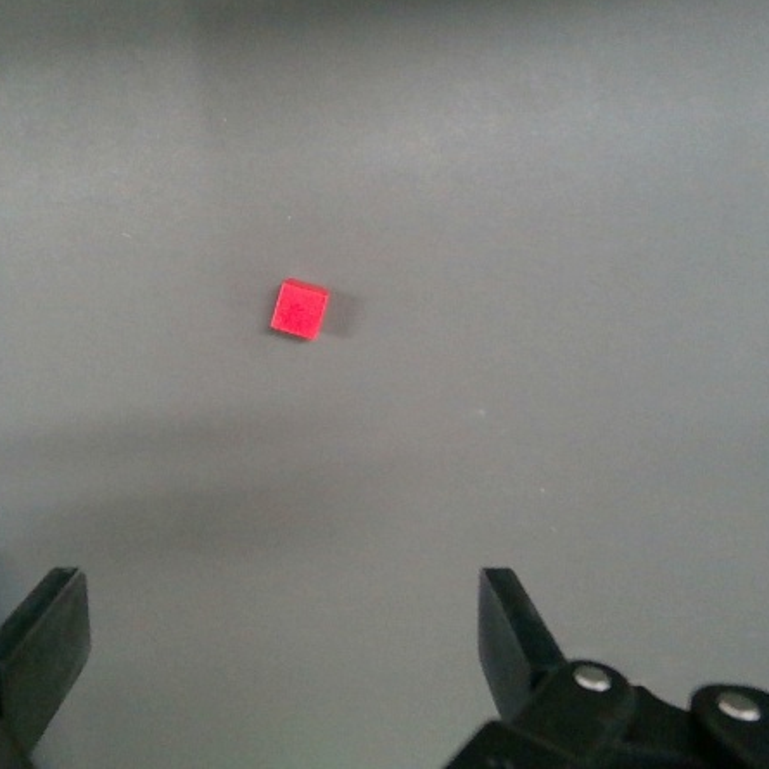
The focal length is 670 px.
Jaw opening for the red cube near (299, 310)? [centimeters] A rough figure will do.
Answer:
approximately 4 centimeters
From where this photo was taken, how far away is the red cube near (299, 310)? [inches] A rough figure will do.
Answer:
approximately 21 inches
